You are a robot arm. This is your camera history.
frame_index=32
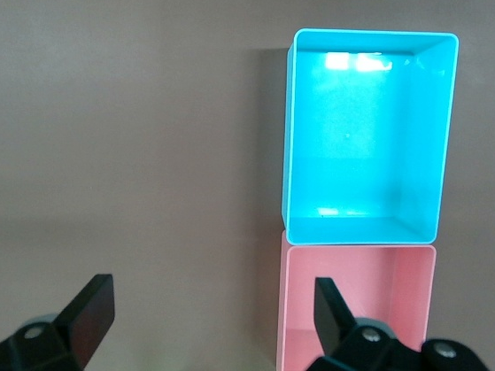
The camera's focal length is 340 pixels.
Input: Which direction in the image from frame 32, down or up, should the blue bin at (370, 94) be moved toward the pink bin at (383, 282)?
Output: down
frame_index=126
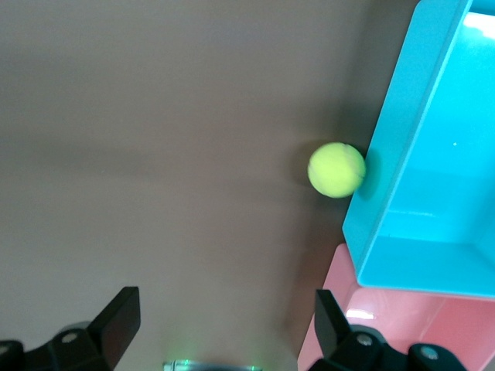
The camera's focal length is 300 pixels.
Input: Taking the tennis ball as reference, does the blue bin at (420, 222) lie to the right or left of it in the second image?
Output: right
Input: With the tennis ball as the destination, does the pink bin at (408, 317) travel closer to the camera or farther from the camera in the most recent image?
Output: closer
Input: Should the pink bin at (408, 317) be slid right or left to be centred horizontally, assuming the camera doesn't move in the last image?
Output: left
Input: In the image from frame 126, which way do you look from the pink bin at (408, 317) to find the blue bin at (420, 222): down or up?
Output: up
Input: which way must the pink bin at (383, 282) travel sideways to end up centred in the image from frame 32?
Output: left
